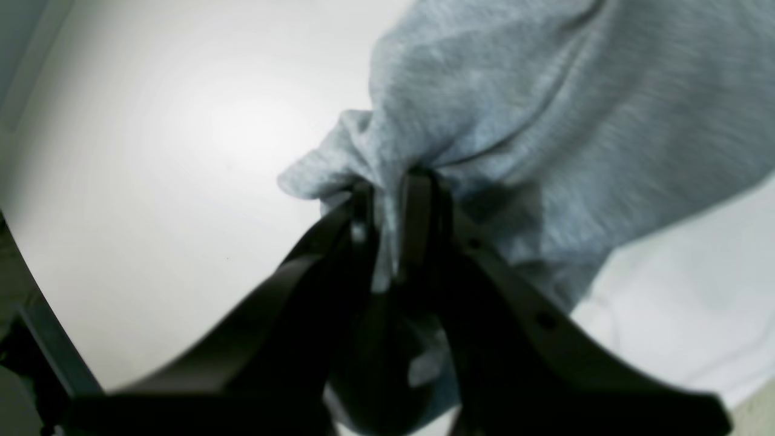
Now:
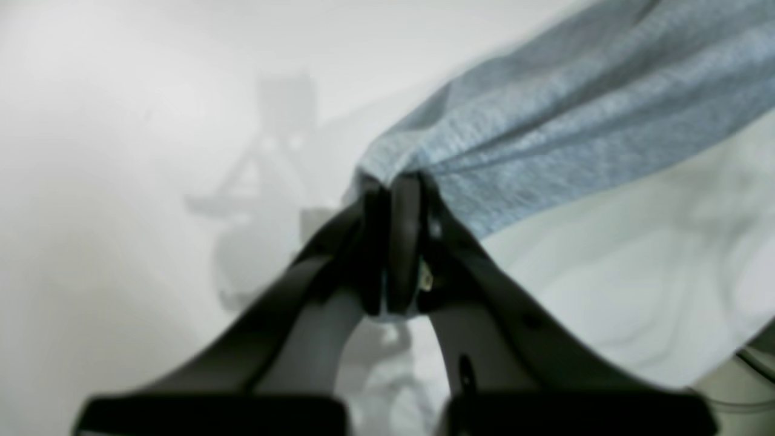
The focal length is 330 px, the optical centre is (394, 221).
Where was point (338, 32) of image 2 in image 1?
[341, 53]
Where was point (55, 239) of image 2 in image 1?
[196, 270]
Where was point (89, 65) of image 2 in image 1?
[188, 140]
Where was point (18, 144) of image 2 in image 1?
[163, 207]
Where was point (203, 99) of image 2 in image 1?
[259, 144]
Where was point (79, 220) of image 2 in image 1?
[206, 254]
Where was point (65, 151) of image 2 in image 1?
[188, 206]
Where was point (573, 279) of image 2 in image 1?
[651, 244]
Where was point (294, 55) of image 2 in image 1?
[313, 86]
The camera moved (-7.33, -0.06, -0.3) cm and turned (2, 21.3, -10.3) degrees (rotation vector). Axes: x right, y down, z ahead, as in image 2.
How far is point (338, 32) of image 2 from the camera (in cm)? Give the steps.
Match in image 1: (341, 53)
Lens distortion: small
Corrected for the turn = (341, 53) rotated by (-2, -21.3, 10.3) degrees = (239, 29)
Disparity in x = 239 - 338 = -99 px
Pixels from centre = 239 - 394 = -155 px
Depth = (focal length * move right - pixels from centre * move ahead) / disparity = (330 * (-7.33) - (-155) * (-0.3)) / (-99) = (-2418.9 - 46.5) / (-99) = -2465.4 / (-99) = 24.9 cm
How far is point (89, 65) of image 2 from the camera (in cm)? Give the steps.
Match in image 1: (188, 140)
Lens distortion: small
Corrected for the turn = (188, 140) rotated by (-2, -21.3, 10.3) degrees = (-14, 60)
Disparity in x = -14 - 89 = -103 px
Pixels from centre = -14 - 394 = -408 px
Depth = (focal length * move right - pixels from centre * move ahead) / disparity = (330 * (-7.33) - (-408) * (-0.3)) / (-103) = (-2418.9 - 122.4) / (-103) = -2541.3 / (-103) = 24.7 cm
